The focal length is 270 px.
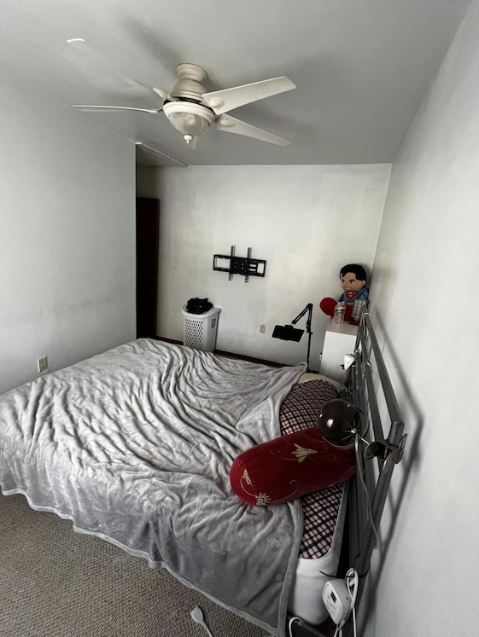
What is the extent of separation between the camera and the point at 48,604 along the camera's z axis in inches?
46.6

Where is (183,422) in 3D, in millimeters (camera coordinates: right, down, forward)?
(-342, 630, 1662)

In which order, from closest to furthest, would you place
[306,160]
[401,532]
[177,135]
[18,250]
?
[401,532]
[18,250]
[177,135]
[306,160]

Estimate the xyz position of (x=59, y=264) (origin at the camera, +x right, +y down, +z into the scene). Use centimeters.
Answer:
(-156, -47, 236)

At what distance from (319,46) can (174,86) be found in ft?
2.52

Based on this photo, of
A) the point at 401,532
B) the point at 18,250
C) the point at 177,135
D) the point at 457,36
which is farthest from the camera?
the point at 177,135

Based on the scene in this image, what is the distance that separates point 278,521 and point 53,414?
134 cm

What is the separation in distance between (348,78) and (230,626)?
2.65 metres

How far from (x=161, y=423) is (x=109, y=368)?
750mm

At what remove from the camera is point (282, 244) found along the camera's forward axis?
11.0ft

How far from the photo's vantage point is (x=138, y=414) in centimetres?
170

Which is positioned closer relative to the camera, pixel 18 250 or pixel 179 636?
pixel 179 636

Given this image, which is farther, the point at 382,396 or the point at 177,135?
the point at 177,135

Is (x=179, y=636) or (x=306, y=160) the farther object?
(x=306, y=160)

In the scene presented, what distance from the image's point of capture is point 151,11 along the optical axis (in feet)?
3.62

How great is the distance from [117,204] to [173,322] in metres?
1.86

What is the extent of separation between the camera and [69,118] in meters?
2.22

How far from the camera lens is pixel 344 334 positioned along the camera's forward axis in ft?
7.88

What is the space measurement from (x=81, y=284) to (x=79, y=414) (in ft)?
4.75

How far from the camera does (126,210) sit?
115 inches

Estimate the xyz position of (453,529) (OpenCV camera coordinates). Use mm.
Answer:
(374, 369, 483)

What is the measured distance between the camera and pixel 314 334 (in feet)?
11.4

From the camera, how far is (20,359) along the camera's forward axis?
219 cm
